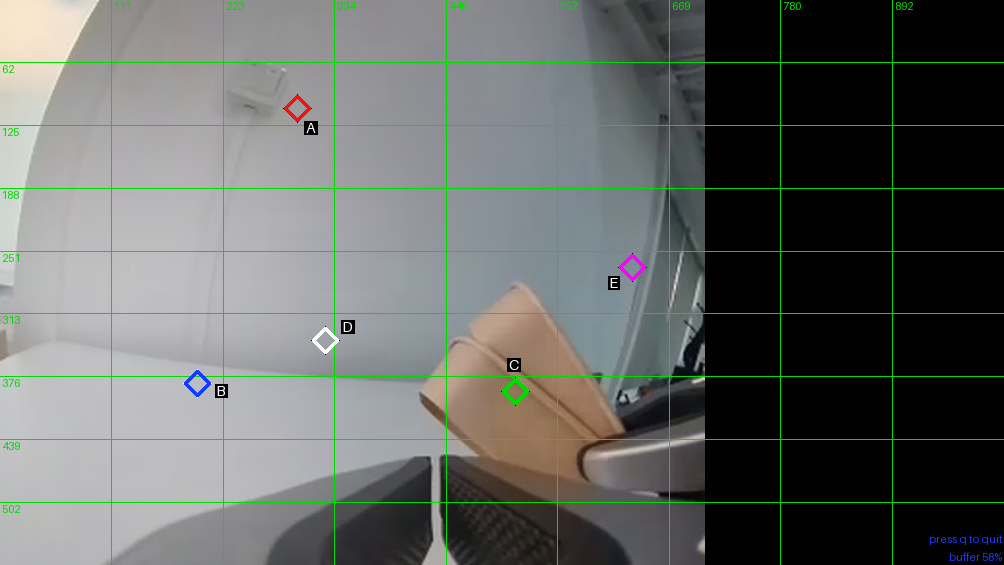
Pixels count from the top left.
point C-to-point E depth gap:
1.00 metres
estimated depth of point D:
0.61 metres
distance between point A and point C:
0.60 metres
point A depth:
0.54 metres
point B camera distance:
0.42 metres
